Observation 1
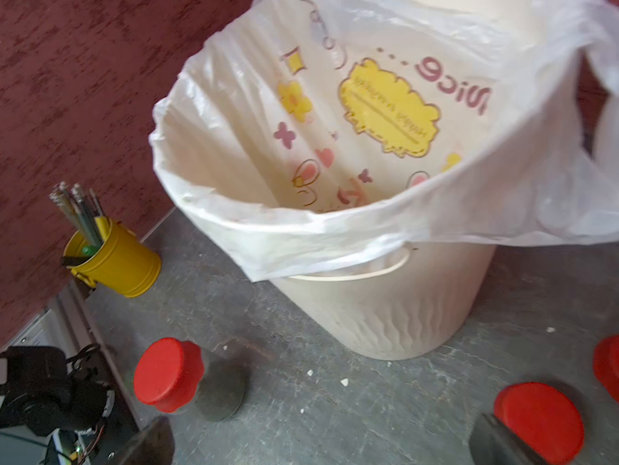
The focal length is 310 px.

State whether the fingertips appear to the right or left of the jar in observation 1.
right
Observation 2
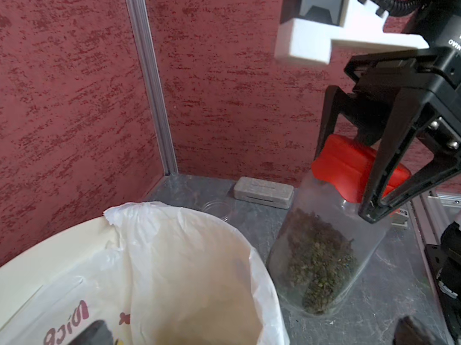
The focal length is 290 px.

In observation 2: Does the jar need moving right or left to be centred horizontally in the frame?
left
